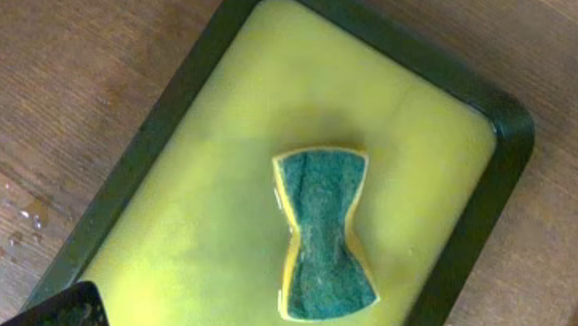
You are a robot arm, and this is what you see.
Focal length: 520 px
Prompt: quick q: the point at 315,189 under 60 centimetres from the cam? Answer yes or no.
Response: yes

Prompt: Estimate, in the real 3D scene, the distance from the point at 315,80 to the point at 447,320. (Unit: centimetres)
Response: 16.7 centimetres

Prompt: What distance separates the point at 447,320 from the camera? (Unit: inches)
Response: 12.4 inches

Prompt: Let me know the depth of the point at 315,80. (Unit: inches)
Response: 12.4 inches

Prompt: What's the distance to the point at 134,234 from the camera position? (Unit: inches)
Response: 12.2 inches

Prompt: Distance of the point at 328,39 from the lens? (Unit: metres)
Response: 0.315 metres

